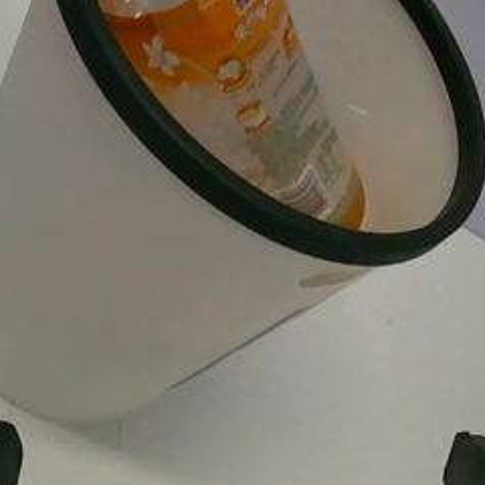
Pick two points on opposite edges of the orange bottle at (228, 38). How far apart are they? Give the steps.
True size ≈ 5.6 cm
Opposite edges: (140, 73), (290, 14)
Size in the image = √((290 − 140)² + (73 − 14)²) = 161 px
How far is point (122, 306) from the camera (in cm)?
32.7
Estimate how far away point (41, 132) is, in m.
0.29
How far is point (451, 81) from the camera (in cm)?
35.9
